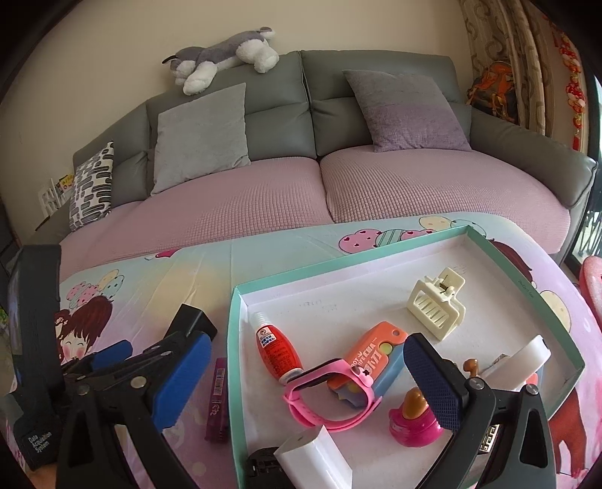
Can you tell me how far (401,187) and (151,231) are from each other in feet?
1.884

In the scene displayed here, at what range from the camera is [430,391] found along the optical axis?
75mm

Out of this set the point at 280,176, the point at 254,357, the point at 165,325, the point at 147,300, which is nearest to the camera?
the point at 254,357

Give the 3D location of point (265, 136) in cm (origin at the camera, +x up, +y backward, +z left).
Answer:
(48.3, -76.1, 14.7)

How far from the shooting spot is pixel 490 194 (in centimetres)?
37.7

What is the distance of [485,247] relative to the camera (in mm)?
214

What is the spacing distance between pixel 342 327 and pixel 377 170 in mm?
429

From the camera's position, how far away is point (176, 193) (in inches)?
24.61

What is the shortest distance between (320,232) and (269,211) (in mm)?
149

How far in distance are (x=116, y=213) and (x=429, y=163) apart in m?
1.186

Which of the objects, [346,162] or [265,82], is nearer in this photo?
[346,162]

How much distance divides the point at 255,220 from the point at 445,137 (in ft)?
2.337

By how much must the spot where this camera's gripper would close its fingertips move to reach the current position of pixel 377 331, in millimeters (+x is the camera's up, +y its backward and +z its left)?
(-14, -40, -55)

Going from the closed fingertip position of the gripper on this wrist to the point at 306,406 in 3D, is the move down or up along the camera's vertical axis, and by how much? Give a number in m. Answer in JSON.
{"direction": "down", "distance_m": 0.068}

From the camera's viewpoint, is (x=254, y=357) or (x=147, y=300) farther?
(x=147, y=300)

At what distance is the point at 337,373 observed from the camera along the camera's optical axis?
0.139 m

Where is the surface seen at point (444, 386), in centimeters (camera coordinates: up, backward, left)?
(-4.5, -6.6, -5.2)

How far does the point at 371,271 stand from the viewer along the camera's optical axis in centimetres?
24.5

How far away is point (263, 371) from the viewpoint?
0.181 meters

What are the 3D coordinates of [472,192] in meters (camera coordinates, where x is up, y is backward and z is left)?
(0.157, -0.385, -0.359)

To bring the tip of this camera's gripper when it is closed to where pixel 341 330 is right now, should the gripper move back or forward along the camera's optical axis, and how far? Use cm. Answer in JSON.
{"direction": "forward", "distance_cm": 7.2}

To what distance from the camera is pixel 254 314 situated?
0.690ft

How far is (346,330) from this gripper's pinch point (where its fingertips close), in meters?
0.082

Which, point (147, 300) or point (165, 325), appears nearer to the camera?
point (165, 325)

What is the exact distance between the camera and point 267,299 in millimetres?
240

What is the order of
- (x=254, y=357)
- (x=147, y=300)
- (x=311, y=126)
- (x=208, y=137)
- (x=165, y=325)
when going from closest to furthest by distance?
(x=254, y=357) < (x=165, y=325) < (x=147, y=300) < (x=208, y=137) < (x=311, y=126)

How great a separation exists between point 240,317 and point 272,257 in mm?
106
